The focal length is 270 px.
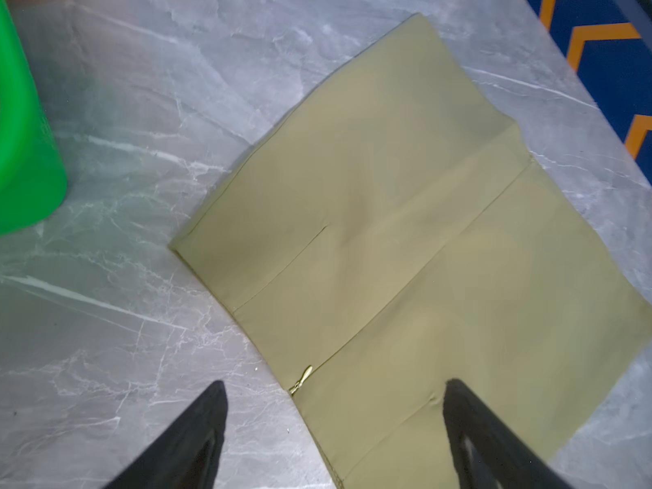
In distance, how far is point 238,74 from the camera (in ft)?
0.95

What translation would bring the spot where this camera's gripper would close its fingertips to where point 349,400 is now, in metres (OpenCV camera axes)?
(0.017, 0.078, 0.145)

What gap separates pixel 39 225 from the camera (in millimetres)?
229

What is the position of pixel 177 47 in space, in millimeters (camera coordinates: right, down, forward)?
(-152, -189, 285)

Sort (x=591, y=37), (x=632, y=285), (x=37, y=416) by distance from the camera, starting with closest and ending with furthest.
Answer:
(x=37, y=416) < (x=632, y=285) < (x=591, y=37)

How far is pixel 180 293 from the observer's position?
0.24 meters

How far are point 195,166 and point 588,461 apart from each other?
0.47m

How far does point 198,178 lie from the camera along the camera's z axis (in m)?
0.26

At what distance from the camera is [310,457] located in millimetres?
226

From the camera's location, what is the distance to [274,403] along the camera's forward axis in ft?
0.75

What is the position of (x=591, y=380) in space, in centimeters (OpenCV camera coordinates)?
(28.9, 13.8, 28.8)

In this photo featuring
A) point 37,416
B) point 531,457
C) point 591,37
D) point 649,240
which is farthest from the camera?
point 591,37

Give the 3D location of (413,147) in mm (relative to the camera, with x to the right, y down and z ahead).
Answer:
(101, -105, 312)

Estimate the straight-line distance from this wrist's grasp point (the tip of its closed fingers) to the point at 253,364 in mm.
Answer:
159

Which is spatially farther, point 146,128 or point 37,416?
point 146,128

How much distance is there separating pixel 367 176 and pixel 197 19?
241 mm

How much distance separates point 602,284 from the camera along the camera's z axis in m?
0.32

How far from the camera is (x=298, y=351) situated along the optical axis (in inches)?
9.49

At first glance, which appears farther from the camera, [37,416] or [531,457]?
[37,416]

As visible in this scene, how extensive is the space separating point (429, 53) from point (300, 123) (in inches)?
8.10

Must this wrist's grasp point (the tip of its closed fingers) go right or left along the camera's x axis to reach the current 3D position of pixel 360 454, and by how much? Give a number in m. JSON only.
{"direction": "right", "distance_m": 0.026}

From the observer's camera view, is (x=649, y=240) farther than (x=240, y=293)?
Yes

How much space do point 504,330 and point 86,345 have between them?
0.37 meters

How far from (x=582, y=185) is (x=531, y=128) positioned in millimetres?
97

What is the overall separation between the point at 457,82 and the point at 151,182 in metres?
0.37

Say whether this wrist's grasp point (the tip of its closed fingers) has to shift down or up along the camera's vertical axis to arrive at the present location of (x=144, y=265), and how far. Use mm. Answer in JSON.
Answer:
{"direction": "up", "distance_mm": 33}

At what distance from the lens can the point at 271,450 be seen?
0.22 m
